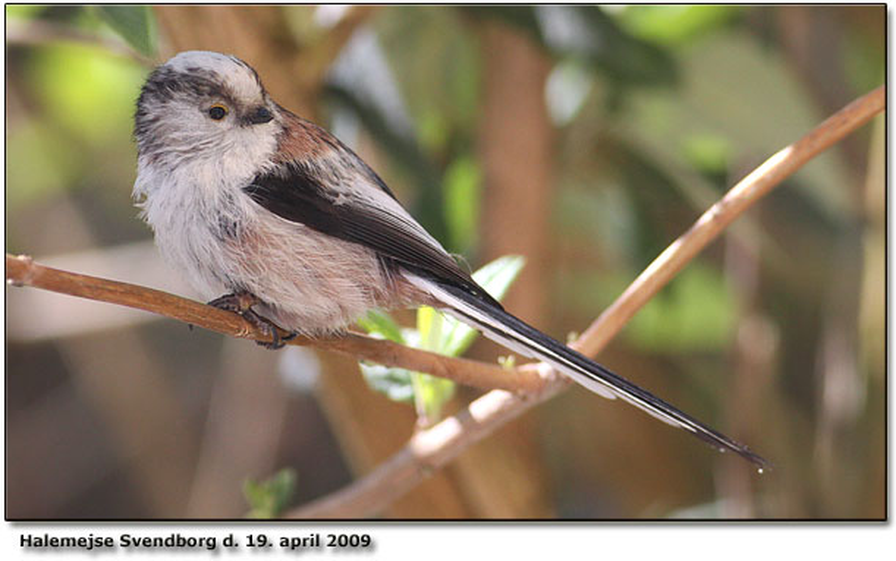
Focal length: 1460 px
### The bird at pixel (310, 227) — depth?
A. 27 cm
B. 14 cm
A. 27 cm

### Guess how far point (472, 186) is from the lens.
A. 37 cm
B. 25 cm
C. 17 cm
A. 37 cm

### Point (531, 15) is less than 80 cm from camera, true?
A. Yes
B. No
A. Yes

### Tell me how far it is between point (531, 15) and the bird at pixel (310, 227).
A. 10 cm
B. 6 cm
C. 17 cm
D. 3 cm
A. 10 cm

